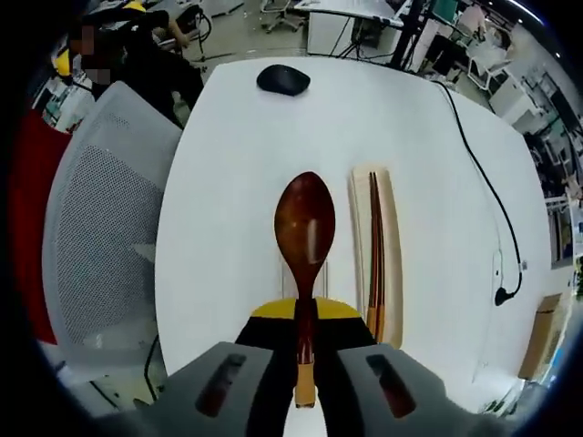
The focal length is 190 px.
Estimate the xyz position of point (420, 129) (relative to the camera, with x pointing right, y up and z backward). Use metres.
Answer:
(0.220, 0.153, -0.282)

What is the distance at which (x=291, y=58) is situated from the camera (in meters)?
0.332

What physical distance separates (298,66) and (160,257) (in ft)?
1.426

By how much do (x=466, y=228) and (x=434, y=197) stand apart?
0.089m

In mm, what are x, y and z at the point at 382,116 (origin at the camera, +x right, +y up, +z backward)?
(141, 166, -284)

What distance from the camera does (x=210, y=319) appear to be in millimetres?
197

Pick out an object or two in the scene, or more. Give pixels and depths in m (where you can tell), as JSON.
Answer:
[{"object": "narrow wooden cutlery case", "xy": [387, 218], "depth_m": 0.220}, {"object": "black cable", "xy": [498, 201]}, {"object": "white table", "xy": [228, 182], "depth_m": 0.246}, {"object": "grey mesh chair", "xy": [100, 237]}, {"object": "black mouse", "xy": [284, 79], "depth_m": 0.276}, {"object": "dark brown wooden spoon", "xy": [305, 228], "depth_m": 0.128}]

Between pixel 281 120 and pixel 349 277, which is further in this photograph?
pixel 281 120

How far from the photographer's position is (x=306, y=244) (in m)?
0.126

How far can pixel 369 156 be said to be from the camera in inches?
10.24

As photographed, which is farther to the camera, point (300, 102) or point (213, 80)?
point (213, 80)

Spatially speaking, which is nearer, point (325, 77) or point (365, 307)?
point (365, 307)

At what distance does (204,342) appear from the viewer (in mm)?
186

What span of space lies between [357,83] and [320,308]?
390 millimetres

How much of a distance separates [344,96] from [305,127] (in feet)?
0.361

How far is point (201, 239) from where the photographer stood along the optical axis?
22.4 cm

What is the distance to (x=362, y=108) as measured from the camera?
287mm

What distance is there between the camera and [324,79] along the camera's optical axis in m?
0.308
